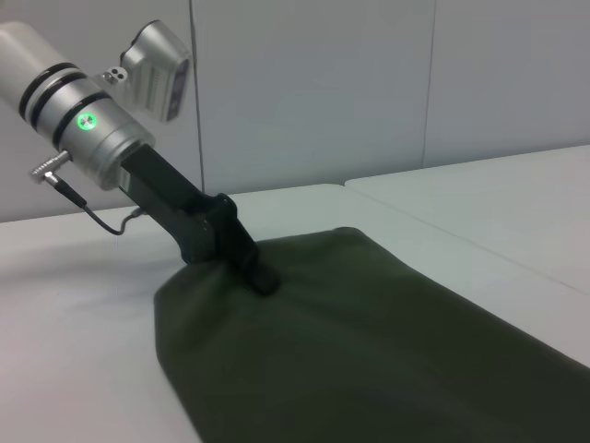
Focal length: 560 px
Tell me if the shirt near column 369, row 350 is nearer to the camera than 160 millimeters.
No.
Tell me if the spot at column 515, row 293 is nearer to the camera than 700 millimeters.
Yes.
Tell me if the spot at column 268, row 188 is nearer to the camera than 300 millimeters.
No.
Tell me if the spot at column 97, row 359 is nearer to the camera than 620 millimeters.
Yes.
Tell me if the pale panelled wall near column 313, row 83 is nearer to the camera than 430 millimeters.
No.
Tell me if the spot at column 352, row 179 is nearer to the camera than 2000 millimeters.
Yes.
